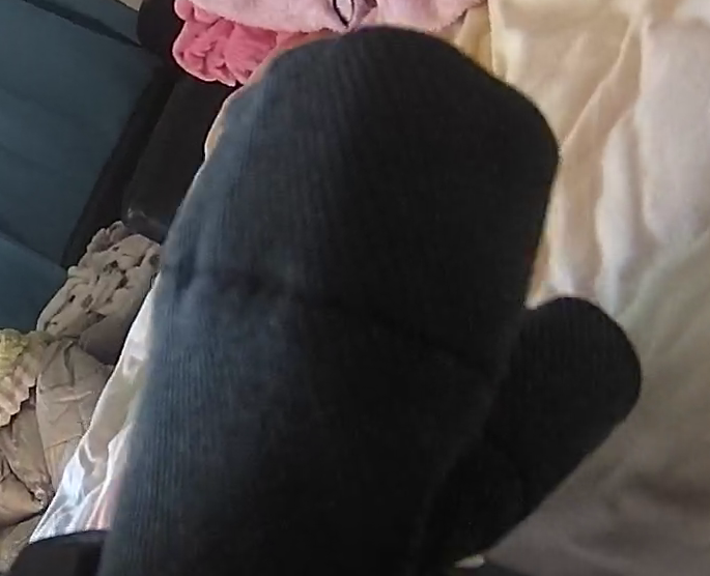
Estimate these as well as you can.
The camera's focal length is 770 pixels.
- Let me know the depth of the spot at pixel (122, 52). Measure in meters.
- About 1.809 meters from the camera.
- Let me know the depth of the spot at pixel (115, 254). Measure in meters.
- 1.395 meters from the camera.
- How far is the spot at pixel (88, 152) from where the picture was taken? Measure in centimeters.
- The camera is 171.6 centimeters from the spot at pixel (88, 152).
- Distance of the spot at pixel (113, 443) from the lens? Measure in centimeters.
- About 54.5 centimeters from the camera.
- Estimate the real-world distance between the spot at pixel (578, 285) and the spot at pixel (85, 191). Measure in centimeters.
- 162.1 centimeters
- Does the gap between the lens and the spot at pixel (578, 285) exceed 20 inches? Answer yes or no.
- no
